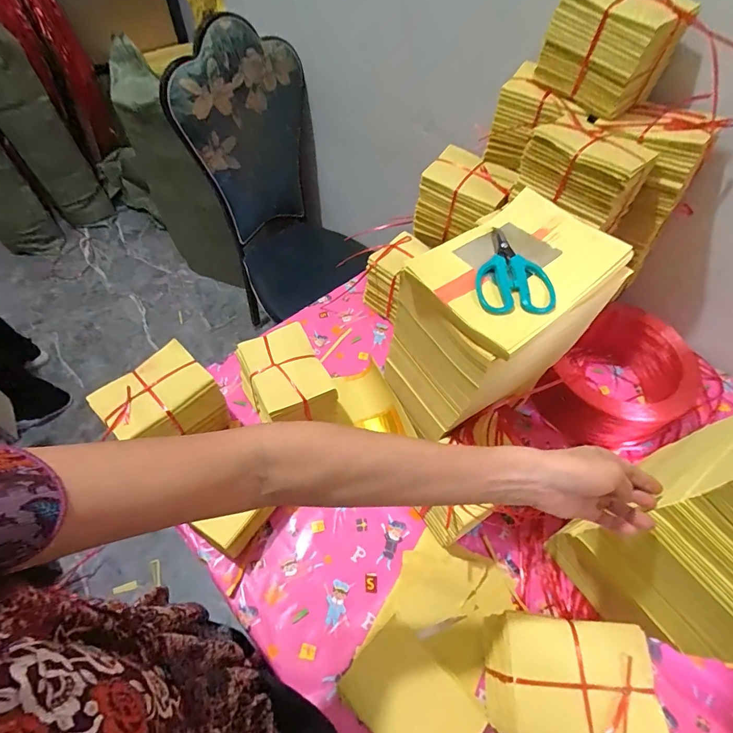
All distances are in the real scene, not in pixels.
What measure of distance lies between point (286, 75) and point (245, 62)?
0.149 metres

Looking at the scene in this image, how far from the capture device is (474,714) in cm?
50.2

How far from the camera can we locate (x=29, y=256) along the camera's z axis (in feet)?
7.414

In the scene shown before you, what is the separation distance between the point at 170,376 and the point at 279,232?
109.0 cm

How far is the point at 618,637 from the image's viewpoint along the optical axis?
48.8cm

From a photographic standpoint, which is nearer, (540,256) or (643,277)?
(540,256)

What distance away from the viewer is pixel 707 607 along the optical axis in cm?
40.9

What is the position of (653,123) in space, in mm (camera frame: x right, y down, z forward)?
(444, -376, 644)

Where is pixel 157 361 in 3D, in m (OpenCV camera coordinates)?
(-0.353, -0.009, 0.694)

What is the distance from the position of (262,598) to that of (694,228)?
0.989 meters

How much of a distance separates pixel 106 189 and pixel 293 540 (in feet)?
7.991

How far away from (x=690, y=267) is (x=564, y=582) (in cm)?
64.9

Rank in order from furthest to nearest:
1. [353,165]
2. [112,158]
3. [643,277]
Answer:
1. [112,158]
2. [353,165]
3. [643,277]

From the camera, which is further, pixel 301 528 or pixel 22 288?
pixel 22 288

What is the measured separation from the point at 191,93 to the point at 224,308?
1009 millimetres

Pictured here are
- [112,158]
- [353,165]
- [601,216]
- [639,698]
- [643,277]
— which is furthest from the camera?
[112,158]

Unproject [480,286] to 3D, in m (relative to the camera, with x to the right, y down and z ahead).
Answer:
(0.129, -0.091, 0.471)

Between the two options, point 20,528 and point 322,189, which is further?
point 322,189

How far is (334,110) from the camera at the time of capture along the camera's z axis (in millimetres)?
1357

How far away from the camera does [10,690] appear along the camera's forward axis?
0.178 m

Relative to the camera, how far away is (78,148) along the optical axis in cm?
223.0

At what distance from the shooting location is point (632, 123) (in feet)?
2.158

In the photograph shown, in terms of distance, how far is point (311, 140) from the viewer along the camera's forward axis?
4.697 feet
